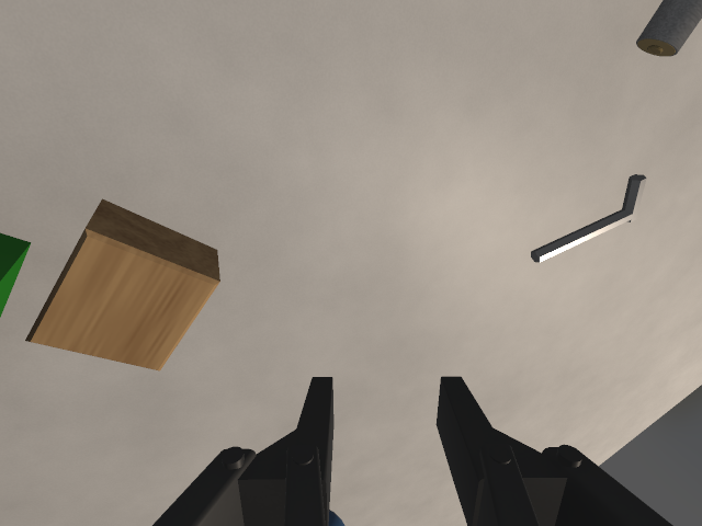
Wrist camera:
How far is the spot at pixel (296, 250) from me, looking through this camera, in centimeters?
Looks like 17.4 cm.
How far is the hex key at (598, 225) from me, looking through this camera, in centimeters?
Looks like 23.3 cm.
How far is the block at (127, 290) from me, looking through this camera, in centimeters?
Looks like 12.6 cm.
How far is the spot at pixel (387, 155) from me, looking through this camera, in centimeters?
Looks like 16.5 cm.
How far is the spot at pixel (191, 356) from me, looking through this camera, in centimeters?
Looks like 18.4 cm.
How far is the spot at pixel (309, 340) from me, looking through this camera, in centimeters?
Looks like 20.6 cm.
